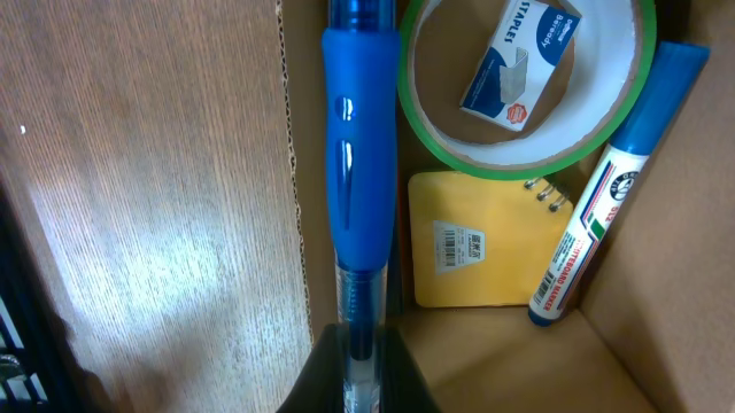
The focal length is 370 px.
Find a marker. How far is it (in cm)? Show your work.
Pixel: (609, 195)
Opposite edges: (534, 321), (688, 45)
Apparent size = √((688 - 534)² + (321 - 45)²) = 316 px
Physical size ≈ 13.7 cm
Distance from the camera = focal length · physical size / apparent size = 370 · 13.7 / 316 = 16.0 cm
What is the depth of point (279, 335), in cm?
24.8
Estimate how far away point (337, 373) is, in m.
0.071
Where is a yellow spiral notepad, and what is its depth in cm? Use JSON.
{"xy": [477, 242], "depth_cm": 19.4}
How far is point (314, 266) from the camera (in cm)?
11.8
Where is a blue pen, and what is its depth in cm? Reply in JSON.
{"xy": [358, 172], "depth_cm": 6.9}
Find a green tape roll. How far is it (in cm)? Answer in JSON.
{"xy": [505, 147], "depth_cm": 16.2}
